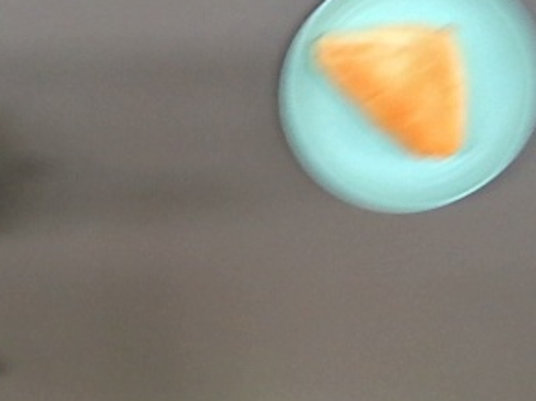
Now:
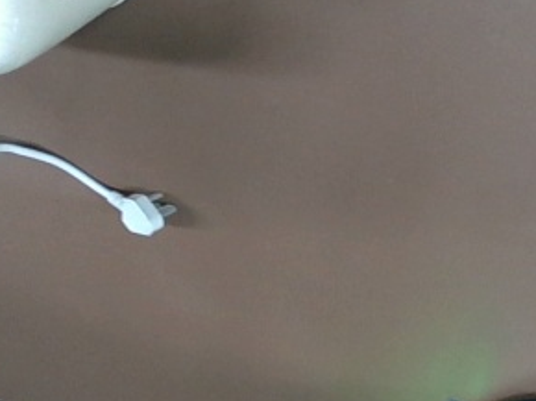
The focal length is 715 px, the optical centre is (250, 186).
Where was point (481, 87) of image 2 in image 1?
[185, 222]
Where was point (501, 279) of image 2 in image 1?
[245, 369]
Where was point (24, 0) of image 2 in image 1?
out of view
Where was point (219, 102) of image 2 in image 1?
[2, 265]
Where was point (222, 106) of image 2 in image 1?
[5, 268]
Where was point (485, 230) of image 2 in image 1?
[221, 330]
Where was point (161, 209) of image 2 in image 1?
out of view
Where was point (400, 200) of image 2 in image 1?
[154, 319]
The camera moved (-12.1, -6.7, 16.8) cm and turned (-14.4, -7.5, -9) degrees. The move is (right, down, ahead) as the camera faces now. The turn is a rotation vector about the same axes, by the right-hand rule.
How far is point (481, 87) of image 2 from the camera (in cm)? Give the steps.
Match in image 1: (185, 222)
Lens distortion: small
Without the rotation = (185, 222) rotated by (14.4, 7.5, 9) degrees = (288, 38)
Shift in x = 288 - 481 = -193 px
Pixels from centre = 288 - 250 = 38 px
Depth = (focal length * move right - pixels from centre * move ahead) / shift = (715 * (-12.1) - 38 * 16.8) / (-193) = (-8651.5 - 638.4) / (-193) = -9289.9 / (-193) = 48.1 cm
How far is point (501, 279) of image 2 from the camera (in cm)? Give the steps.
Match in image 1: (245, 369)
Lens distortion: small
Without the rotation = (245, 369) rotated by (14.4, 7.5, 9) degrees = (324, 191)
Shift in x = 324 - 501 = -177 px
Pixels from centre = 324 - 250 = 74 px
Depth = (focal length * move right - pixels from centre * move ahead) / shift = (715 * (-12.1) - 74 * 16.8) / (-177) = (-8651.5 - 1243.2) / (-177) = -9894.7 / (-177) = 55.9 cm
